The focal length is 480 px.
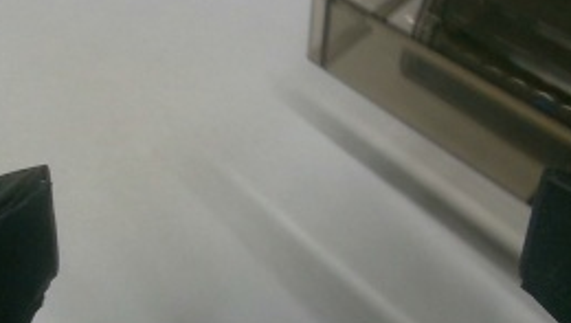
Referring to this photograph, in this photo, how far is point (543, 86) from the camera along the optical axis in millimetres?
205

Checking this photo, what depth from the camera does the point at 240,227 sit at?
0.194m

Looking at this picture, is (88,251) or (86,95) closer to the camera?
(88,251)

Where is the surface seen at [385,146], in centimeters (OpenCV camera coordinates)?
(4.5, -0.7, 22.3)

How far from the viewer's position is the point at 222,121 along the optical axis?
0.225 m

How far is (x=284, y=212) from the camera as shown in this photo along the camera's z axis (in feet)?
0.654

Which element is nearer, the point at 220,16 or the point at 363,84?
the point at 363,84

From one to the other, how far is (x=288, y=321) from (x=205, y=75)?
130mm

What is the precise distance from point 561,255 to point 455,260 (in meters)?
0.113

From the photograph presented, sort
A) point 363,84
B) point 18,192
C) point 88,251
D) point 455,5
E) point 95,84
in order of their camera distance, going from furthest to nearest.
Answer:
point 95,84 > point 455,5 > point 88,251 > point 363,84 > point 18,192

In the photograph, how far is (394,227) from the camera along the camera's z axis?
19.9 cm

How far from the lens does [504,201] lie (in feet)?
0.689

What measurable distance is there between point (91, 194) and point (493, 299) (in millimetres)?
164

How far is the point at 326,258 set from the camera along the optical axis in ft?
0.618

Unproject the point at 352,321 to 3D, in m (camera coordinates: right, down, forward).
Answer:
(0.024, 0.058, 0.175)

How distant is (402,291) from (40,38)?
224mm

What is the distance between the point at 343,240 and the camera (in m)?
0.194

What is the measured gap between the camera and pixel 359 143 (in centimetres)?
22.3

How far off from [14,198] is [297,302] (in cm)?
12.4

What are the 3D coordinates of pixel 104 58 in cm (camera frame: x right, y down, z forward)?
(-9.6, -5.5, 24.5)

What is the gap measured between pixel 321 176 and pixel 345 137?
26 millimetres

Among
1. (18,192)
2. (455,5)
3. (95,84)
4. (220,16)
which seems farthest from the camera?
(220,16)

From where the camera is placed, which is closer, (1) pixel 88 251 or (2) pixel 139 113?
(1) pixel 88 251
